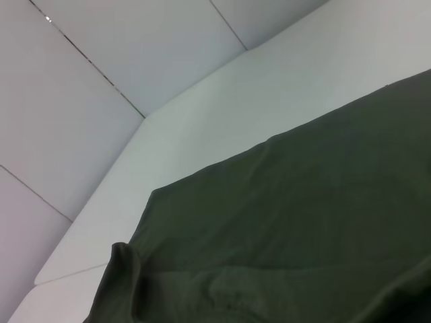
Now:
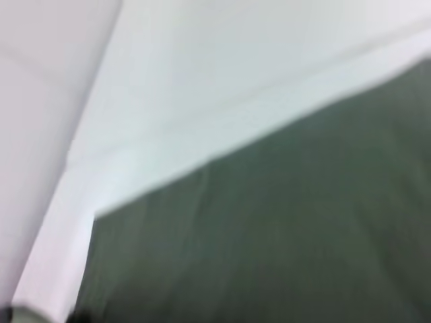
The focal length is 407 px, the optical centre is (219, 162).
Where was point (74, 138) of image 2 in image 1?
[52, 253]
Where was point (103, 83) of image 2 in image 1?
[95, 201]
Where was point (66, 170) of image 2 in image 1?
[34, 286]
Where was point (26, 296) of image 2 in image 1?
out of view
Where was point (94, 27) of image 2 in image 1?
[99, 151]
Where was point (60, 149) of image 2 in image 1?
[34, 264]
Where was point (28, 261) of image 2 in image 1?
out of view
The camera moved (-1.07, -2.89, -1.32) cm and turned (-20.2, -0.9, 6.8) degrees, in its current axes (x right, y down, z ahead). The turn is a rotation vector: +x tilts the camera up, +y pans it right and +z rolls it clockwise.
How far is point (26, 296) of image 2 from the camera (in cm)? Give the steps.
Same point in image 1: out of view, so can't triangulate
Depth by eye ≈ 74.7 cm
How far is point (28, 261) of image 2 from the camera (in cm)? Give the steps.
Same point in image 1: out of view, so can't triangulate
Depth by eye ≈ 82.0 cm
